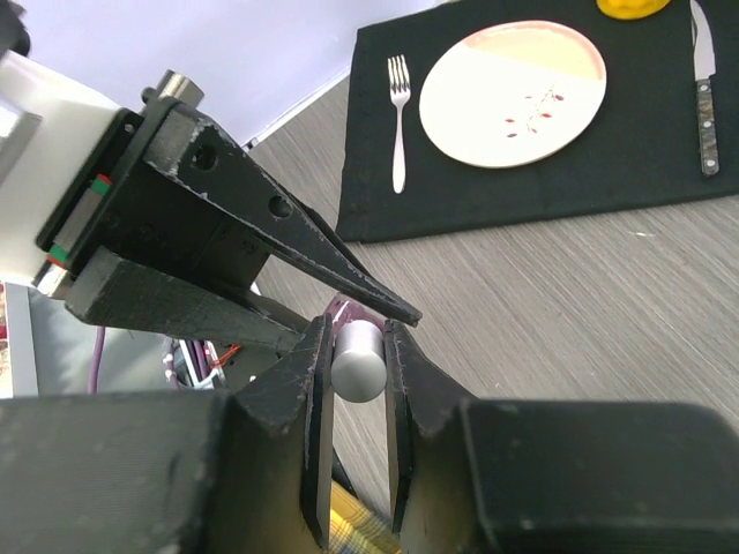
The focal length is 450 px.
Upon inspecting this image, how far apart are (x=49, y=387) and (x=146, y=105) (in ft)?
2.154

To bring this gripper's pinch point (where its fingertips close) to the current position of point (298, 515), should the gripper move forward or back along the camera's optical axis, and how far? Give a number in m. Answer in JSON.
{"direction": "back", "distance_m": 0.082}

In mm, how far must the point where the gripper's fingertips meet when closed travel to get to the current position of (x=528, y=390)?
320

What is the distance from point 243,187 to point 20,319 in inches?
28.24

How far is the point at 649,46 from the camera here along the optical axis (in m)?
0.493

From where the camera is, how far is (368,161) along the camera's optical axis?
0.569 m

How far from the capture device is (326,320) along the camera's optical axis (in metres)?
0.142

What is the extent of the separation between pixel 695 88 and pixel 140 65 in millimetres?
638

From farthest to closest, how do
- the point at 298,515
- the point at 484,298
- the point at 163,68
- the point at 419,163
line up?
1. the point at 163,68
2. the point at 419,163
3. the point at 484,298
4. the point at 298,515

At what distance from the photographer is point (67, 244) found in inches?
5.07

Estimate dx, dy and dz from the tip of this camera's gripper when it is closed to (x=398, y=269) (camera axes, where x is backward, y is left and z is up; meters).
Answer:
(-0.359, -0.034, 0.026)

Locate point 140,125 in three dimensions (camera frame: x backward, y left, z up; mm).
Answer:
(-136, 70, 46)

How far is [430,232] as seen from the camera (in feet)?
1.654

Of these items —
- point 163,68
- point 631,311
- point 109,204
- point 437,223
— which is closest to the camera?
point 109,204

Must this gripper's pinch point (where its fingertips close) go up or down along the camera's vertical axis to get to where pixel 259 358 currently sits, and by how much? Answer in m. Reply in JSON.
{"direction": "down", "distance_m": 0.077}

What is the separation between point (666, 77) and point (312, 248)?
1.625 ft

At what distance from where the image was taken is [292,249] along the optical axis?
16.4cm

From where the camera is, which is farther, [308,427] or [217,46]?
[217,46]

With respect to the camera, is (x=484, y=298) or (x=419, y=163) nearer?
(x=484, y=298)

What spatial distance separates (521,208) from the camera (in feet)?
1.557

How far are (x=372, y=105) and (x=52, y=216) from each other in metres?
0.524

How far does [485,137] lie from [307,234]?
0.409m

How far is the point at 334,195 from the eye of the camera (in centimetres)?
57.6

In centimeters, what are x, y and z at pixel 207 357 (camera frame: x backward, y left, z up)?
(-55.9, 20.3, -10.0)

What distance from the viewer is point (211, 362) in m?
0.549

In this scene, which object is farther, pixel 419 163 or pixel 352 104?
pixel 352 104

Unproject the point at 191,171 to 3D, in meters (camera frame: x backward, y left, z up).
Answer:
(-0.130, 0.052, 0.030)
